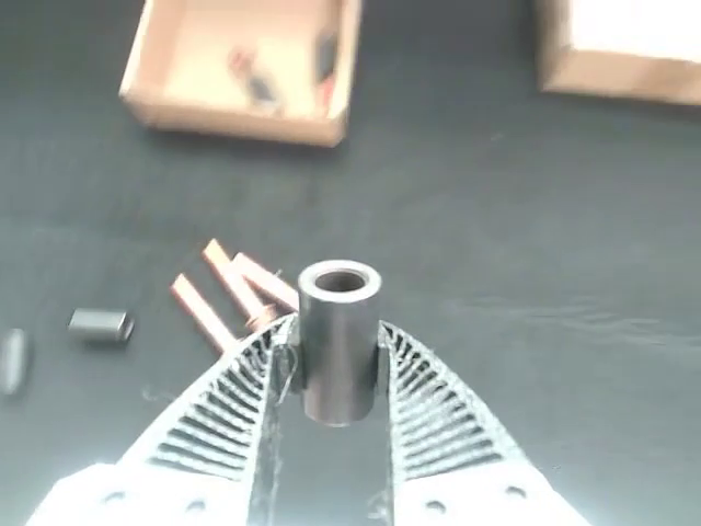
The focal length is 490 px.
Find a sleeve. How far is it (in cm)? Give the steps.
Pixel: (341, 351)
Endpoints: (340, 260), (340, 425)
Span in pixels = 425 - 260 = 165 px
Real span ~ 4.1 cm
Distance from the camera = focal length * real span / span in pixels = 490 * 4.1 / 165 = 12.2 cm
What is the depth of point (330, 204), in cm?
37.1
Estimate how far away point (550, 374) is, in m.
0.335
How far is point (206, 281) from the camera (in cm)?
35.6
